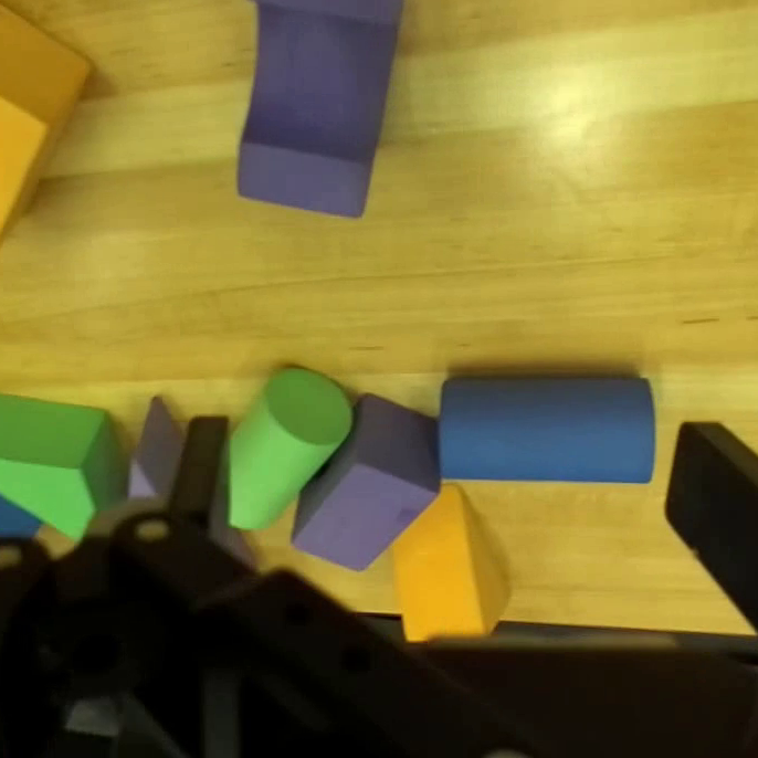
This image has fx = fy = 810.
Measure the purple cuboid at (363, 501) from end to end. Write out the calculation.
Actual size ~ 7.8 cm
Opposite edges: (329, 559), (418, 413)
Size in the image = sqrt((418 - 329)**2 + (559 - 413)**2) = 171 px
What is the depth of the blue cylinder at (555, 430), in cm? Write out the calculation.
Actual size ~ 7.6 cm
Opposite edges: (440, 430), (654, 430)
Size in the image = 654 - 440 = 214 px
Depth = focal length * actual size / size in the image = 810 * 7.6 / 214 = 28.8 cm
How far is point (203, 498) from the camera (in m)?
0.124
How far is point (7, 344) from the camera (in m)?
0.360
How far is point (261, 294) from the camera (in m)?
0.315
